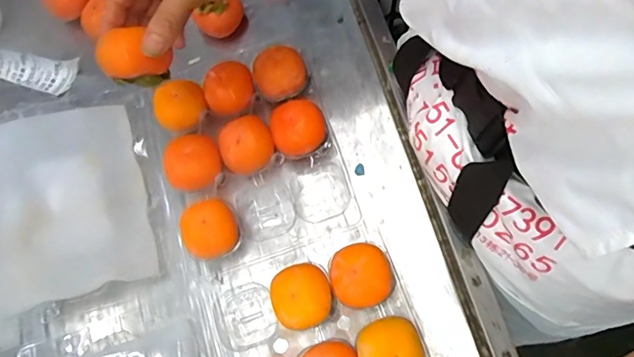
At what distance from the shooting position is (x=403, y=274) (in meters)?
0.434

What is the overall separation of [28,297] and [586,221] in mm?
438

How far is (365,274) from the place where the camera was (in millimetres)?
398

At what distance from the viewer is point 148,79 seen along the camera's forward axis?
14.12 inches

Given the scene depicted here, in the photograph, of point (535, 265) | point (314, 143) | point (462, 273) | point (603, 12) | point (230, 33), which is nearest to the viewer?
point (603, 12)

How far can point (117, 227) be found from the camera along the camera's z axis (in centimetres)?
45.4

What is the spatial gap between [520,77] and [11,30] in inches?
25.26

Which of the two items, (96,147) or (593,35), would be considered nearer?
(593,35)

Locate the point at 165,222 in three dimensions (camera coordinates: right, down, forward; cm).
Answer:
(-15.1, 4.3, 46.6)

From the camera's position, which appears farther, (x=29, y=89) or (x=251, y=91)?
(x=29, y=89)

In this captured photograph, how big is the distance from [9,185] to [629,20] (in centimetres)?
49.8

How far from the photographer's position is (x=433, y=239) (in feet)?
1.450

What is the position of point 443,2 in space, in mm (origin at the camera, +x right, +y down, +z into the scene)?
(71, -99, 264)

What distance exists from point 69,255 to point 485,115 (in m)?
0.382

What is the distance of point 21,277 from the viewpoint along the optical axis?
0.420 metres

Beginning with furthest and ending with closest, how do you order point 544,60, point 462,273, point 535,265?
1. point 462,273
2. point 535,265
3. point 544,60

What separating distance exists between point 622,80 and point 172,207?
398 mm

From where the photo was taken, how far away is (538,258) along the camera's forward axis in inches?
13.18

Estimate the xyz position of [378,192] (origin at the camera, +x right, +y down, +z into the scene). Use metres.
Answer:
(0.060, 0.013, 0.461)

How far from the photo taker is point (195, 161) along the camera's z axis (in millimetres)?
436

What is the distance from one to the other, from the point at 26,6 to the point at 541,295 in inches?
25.52

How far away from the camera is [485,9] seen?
23.1 centimetres
